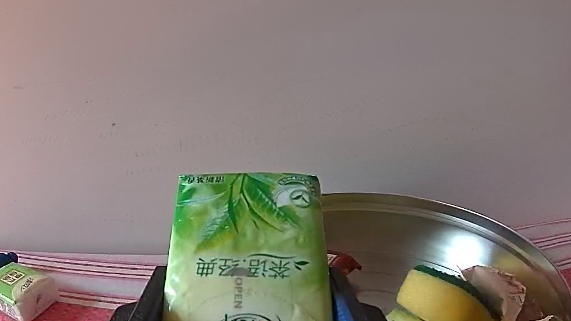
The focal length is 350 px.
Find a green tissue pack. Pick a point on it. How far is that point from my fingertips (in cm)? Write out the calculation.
Where the fingertips would meet: pixel (247, 281), depth ~ 12.9 cm
Green tissue pack: pixel (246, 289), depth ~ 10.0 cm
Ahead = object depth - fingertip depth = 10.0 - 12.9 = -2.9 cm
Right of the fingertips ~ 0.0 cm
Down from the fingertips ~ -0.6 cm
Total distance = sqrt(ahead**2 + right**2 + down**2) = sqrt((-2.9)**2 + 0.0**2 + (-0.6)**2) = 3.0 cm
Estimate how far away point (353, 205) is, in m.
0.34
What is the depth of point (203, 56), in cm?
34.1
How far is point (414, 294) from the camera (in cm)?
19.0
